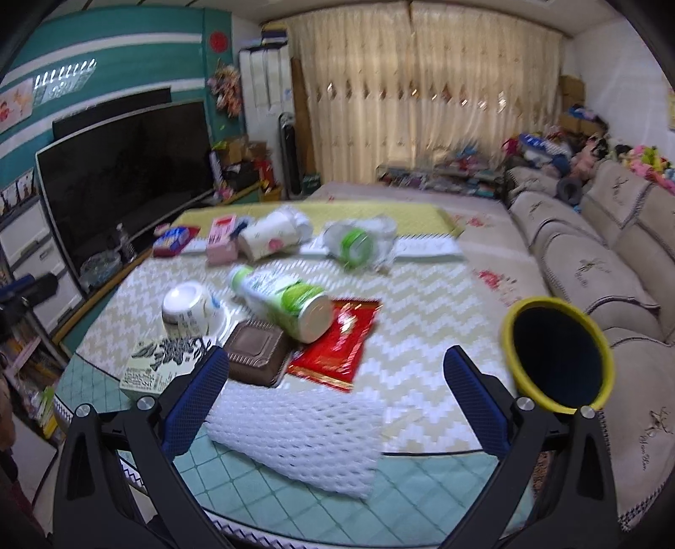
From the lens, the spot at pixel (394,478) is about 16 cm away.
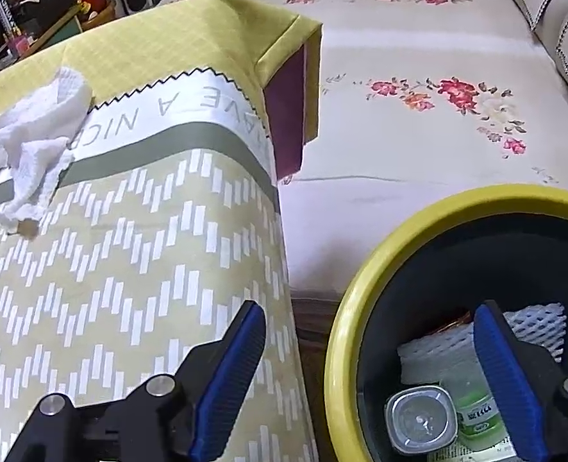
From the lens, the spot at pixel (231,276) is about 18 cm away.
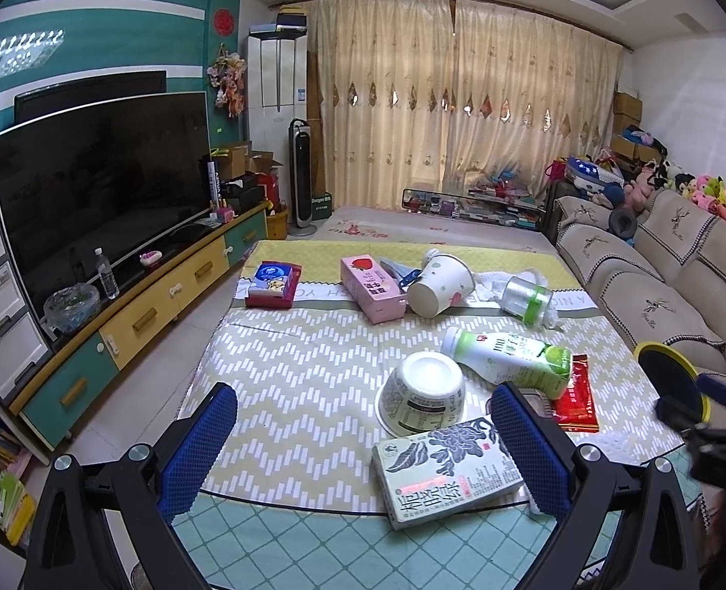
From the lens, the spot at pixel (276,161) is about 224 cm away.
